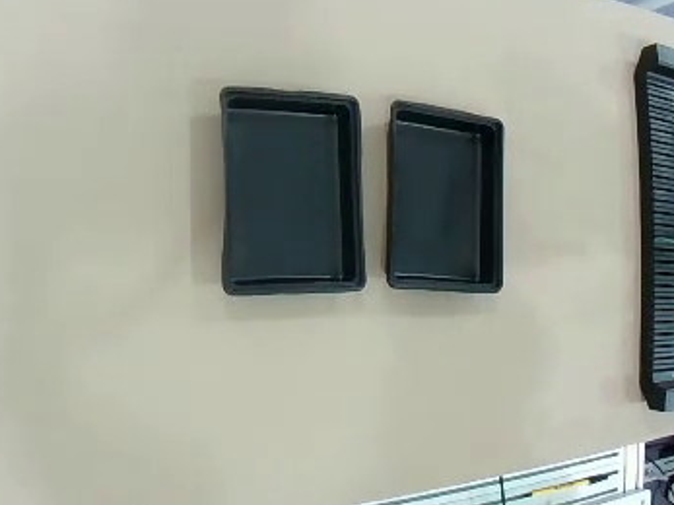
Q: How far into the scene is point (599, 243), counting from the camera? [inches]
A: 33 inches
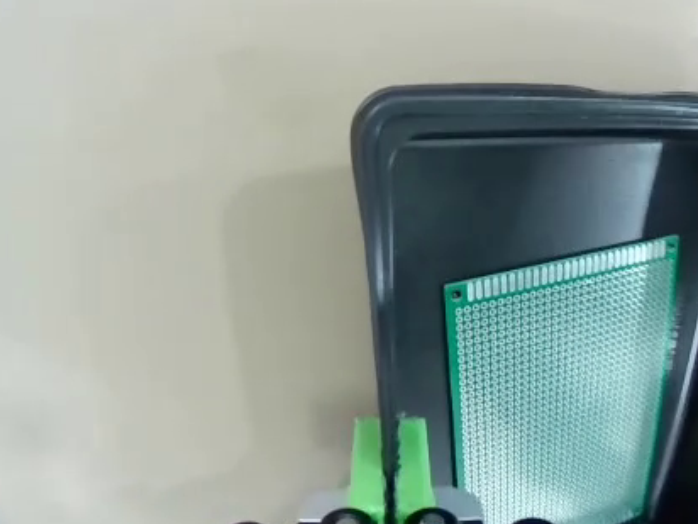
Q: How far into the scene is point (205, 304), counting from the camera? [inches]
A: 7 inches
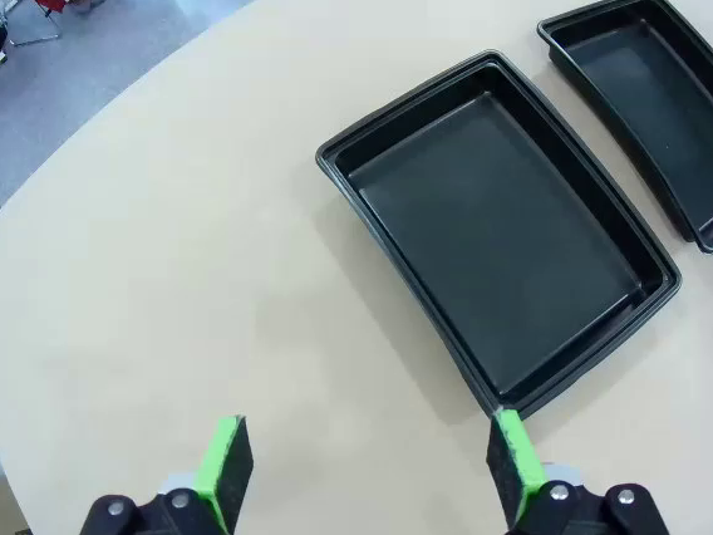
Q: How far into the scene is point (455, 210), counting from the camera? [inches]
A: 11 inches
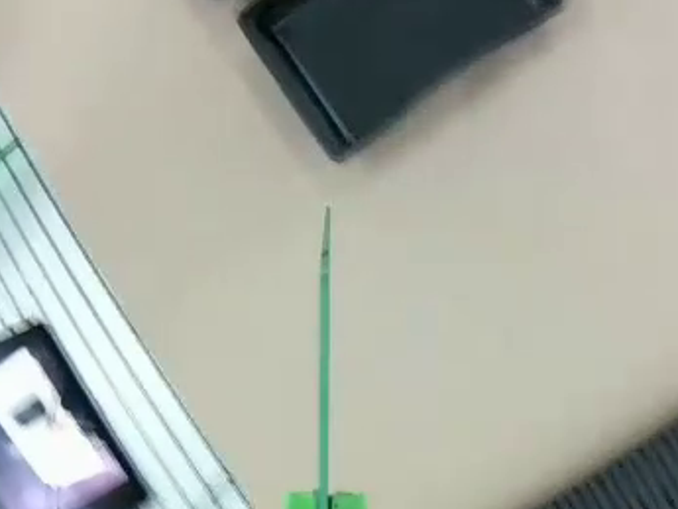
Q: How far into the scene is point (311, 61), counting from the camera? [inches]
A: 20 inches
